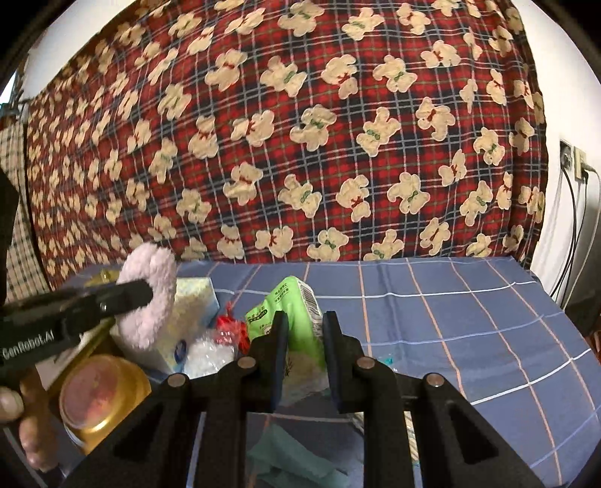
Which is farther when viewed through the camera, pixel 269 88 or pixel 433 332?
pixel 269 88

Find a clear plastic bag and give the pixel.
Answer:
(209, 355)

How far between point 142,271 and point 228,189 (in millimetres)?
284

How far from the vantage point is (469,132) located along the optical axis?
0.278m

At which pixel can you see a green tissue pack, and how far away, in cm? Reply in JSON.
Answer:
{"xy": [297, 312], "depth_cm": 12.7}

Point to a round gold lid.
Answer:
(103, 400)

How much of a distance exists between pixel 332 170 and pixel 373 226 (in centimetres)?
12.0

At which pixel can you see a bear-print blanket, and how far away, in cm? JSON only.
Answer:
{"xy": [301, 131], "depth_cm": 32.2}

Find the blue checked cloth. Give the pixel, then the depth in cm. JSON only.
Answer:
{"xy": [451, 319], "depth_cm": 24.4}

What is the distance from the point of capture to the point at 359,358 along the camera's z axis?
0.081 metres

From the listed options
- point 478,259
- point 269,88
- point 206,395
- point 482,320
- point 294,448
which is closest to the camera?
point 206,395

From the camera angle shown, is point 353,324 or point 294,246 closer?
point 353,324

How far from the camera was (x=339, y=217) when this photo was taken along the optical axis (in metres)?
0.392

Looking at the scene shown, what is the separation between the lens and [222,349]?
204mm

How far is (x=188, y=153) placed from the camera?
0.341 metres

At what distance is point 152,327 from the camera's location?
0.124m

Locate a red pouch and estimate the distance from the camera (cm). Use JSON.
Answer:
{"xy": [231, 330], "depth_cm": 22.4}

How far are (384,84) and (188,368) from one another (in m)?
0.467

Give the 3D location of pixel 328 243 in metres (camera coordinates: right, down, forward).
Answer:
(0.046, -0.027, 0.416)

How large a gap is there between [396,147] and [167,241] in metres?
0.481

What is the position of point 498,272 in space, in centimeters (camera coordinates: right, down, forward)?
(36.1, 2.5, 31.2)

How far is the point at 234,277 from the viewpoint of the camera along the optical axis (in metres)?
0.388

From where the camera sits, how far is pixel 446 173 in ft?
1.047
